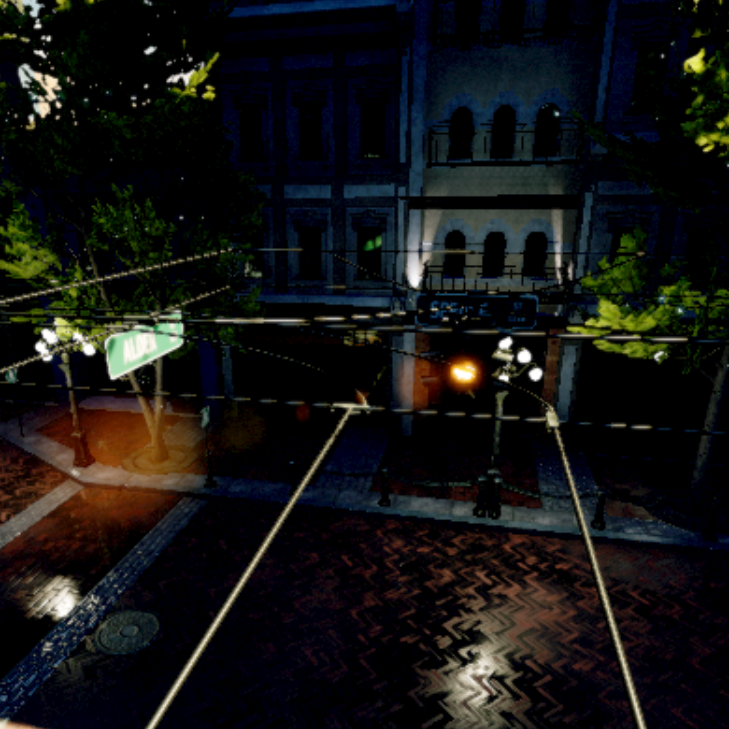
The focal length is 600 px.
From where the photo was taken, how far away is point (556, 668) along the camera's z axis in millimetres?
8449

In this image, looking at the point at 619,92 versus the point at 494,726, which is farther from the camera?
the point at 619,92

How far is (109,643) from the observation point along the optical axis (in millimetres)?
8682

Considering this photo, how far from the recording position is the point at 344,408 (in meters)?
4.02

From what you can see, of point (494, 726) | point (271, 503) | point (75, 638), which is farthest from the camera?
point (271, 503)

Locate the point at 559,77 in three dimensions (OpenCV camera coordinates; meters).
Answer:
(4.35, -6.39, 14.15)

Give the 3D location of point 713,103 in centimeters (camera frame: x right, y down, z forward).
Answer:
(507, -377, 929)

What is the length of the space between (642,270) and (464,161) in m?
5.21

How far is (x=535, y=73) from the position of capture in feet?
46.7

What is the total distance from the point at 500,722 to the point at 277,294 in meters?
11.7

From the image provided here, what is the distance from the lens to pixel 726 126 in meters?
9.47

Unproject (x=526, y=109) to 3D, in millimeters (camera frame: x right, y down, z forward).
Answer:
(3690, -5825, 14425)

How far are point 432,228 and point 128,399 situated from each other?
11036 mm

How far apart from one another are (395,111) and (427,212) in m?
2.49

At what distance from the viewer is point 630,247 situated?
11745 millimetres

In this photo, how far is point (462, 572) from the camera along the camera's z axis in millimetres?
10622

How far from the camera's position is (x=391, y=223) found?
51.2 ft

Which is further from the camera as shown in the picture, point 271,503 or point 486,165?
point 486,165

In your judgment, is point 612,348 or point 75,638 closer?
point 75,638

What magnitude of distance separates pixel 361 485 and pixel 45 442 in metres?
8.92

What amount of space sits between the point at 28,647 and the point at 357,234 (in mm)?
11608

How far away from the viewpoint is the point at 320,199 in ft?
51.1

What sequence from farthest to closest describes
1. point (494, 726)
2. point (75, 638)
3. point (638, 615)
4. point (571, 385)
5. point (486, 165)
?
point (571, 385) → point (486, 165) → point (638, 615) → point (75, 638) → point (494, 726)
